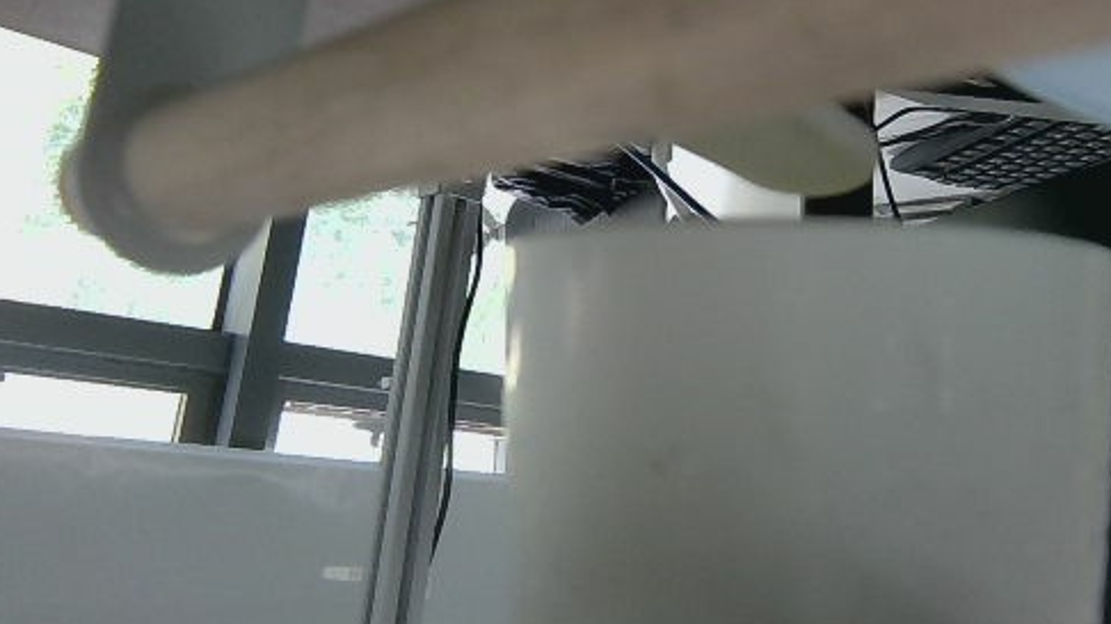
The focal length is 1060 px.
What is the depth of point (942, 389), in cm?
8.4
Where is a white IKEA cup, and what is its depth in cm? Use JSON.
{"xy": [810, 465], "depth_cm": 8.2}
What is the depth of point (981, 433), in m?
0.086
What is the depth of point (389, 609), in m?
0.630
